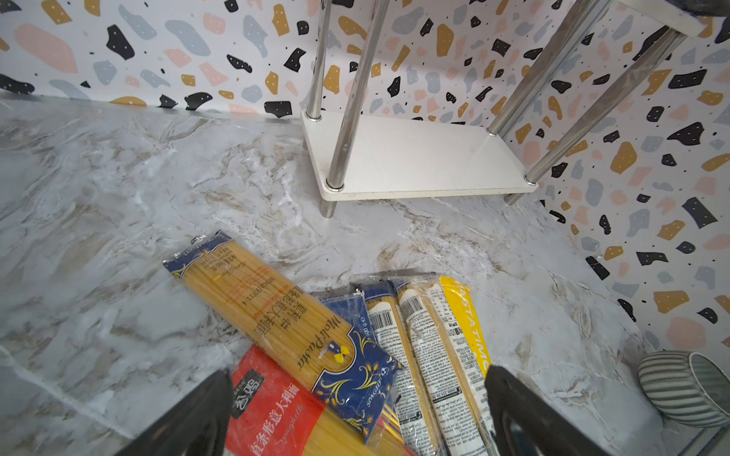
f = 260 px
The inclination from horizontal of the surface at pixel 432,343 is 13°.
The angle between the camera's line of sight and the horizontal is 49°.
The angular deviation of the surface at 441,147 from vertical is 89°.
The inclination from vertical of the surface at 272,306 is 76°.
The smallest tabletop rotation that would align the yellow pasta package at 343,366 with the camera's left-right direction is 33°.
